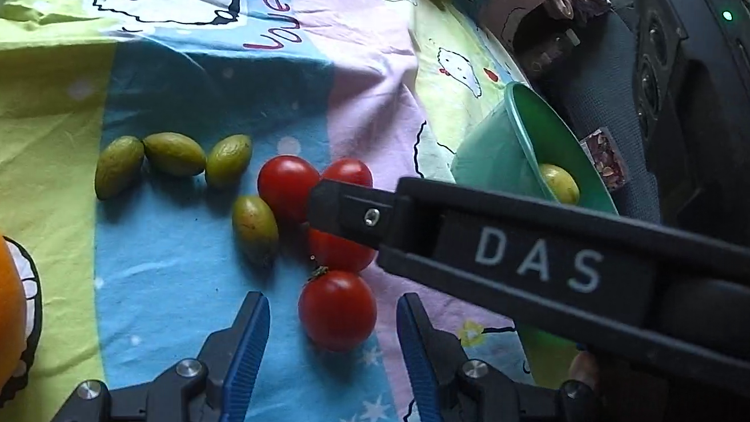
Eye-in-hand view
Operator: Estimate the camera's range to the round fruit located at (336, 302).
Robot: Roughly 13.1 centimetres.
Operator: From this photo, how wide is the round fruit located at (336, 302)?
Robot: Roughly 3.0 centimetres.
